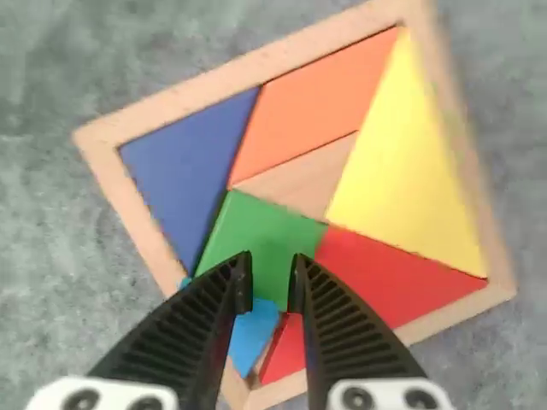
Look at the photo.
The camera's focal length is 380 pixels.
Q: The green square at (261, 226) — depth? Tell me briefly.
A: Estimated at 13.6 centimetres.
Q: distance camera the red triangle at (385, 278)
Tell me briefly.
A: Somewhere near 14.5 centimetres.
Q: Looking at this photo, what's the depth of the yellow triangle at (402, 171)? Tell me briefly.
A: Estimated at 13.9 centimetres.
